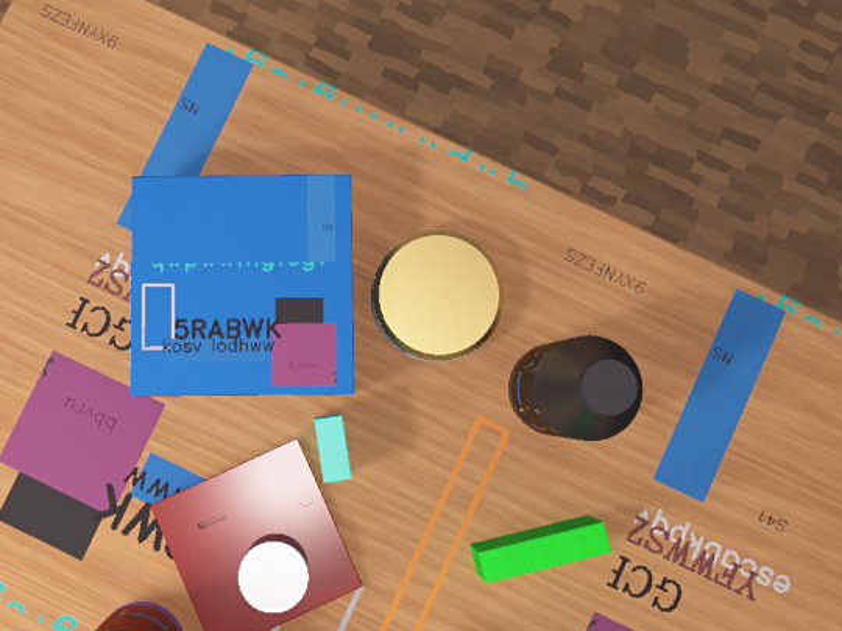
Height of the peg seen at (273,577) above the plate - 49 mm
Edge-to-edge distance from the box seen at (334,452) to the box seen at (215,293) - 13 mm
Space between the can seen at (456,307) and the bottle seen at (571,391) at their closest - 27 mm
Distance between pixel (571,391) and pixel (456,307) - 122 mm
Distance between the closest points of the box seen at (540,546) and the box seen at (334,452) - 92 mm
